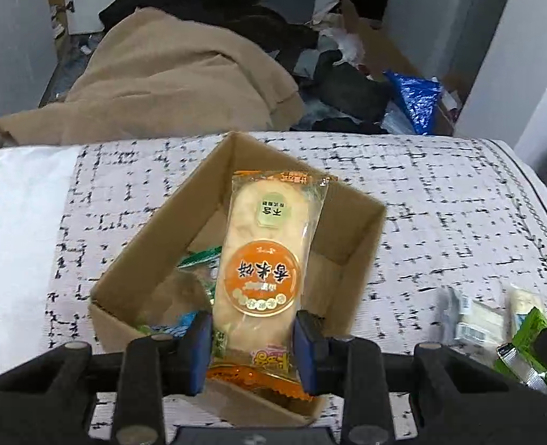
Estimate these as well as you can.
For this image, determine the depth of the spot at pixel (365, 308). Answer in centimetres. 37.9 centimeters
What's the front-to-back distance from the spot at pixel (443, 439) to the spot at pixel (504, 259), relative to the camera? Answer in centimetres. 38.7 centimeters
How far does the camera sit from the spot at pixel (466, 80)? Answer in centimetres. 132.5 centimeters
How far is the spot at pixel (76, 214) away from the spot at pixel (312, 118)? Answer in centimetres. 107.9 centimeters
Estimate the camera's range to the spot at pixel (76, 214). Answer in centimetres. 39.1 centimeters
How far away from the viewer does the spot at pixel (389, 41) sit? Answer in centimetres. 153.7 centimeters
